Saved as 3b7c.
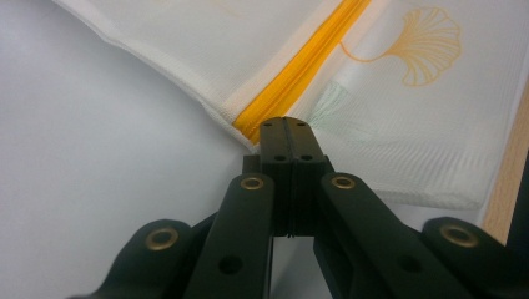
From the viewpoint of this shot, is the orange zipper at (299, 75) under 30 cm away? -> yep
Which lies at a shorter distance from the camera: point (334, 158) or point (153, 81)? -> point (334, 158)
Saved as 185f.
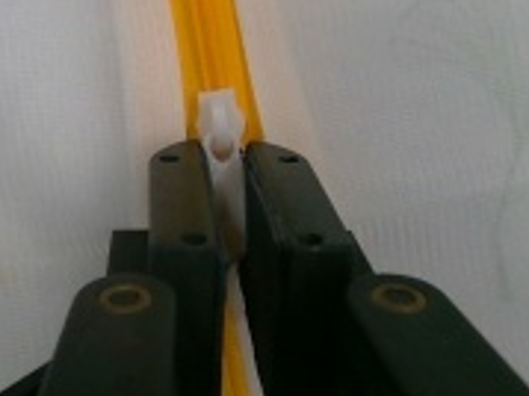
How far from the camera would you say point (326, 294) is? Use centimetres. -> 7.6 cm
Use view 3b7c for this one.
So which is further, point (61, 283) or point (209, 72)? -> point (209, 72)
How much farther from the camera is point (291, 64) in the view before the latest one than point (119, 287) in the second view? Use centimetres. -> 5.7 cm
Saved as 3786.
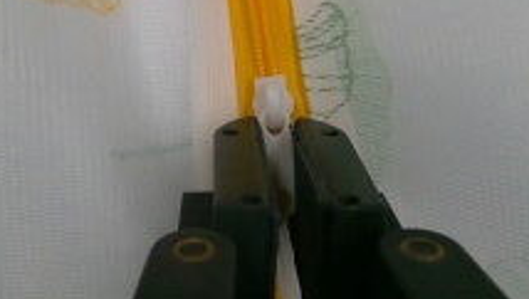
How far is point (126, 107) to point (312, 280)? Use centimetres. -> 5.9 cm
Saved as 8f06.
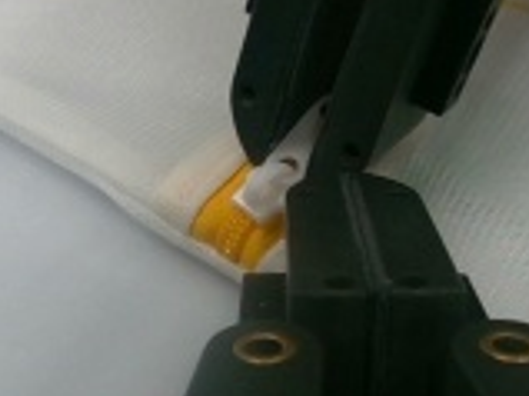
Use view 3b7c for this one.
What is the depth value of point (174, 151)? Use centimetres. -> 11.4 cm
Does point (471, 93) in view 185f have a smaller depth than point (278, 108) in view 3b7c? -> nope
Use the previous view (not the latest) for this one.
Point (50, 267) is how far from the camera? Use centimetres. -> 11.2 cm
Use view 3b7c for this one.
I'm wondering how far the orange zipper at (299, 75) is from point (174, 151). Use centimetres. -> 6.3 cm
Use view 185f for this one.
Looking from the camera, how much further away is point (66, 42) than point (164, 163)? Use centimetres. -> 2.2 cm
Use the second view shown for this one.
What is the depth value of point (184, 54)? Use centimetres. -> 10.8 cm
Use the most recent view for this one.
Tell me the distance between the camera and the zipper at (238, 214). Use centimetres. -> 11.5 cm
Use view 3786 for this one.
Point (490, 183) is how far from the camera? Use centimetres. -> 12.9 cm
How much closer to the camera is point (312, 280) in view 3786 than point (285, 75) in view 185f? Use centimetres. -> 4.4 cm
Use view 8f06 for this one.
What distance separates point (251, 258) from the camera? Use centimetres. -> 11.3 cm
